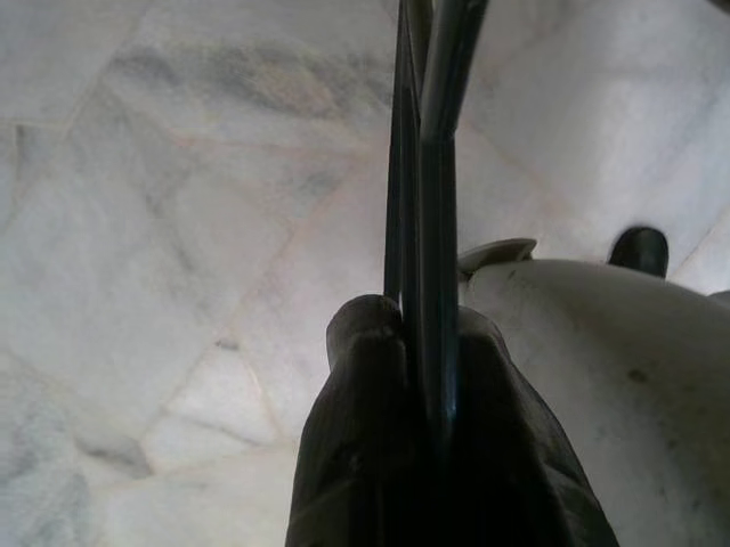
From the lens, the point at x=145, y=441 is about 69.2 centimeters away.
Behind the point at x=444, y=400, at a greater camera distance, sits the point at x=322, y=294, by 57.5 centimeters.
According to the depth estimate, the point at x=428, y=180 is 6.4 centimeters from the camera.
